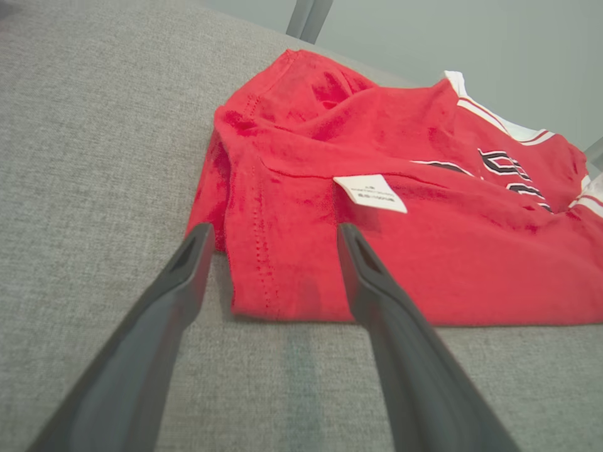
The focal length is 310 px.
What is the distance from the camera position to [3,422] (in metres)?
0.075

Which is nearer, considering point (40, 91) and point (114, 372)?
point (114, 372)

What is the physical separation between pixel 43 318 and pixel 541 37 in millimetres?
1015

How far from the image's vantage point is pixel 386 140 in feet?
0.724

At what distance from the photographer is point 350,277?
0.093 m

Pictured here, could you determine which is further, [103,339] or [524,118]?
[524,118]

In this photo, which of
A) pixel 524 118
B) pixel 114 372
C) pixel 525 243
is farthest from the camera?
pixel 524 118

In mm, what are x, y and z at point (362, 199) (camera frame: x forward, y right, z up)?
(136, 26, 12)

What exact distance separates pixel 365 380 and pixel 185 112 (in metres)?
0.162

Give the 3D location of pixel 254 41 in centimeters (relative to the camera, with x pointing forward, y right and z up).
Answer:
(27.2, -4.2, 17.1)

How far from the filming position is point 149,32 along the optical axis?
0.677ft

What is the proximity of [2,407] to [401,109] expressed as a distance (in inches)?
10.68

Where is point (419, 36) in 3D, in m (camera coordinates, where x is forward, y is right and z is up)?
(0.682, 0.262, 0.420)

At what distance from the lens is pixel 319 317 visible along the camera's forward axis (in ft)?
0.427

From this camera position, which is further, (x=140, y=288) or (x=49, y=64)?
(x=49, y=64)

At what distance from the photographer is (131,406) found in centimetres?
5.5

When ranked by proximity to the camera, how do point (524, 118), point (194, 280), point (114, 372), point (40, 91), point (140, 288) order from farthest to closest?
point (524, 118) > point (40, 91) > point (140, 288) > point (194, 280) > point (114, 372)

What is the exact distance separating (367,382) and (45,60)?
0.749 feet

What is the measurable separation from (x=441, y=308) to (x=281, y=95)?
0.513 ft

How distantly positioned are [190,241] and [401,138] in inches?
7.32

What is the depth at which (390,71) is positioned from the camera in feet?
2.417

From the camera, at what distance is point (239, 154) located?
0.444ft

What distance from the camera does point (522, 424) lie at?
14.9cm
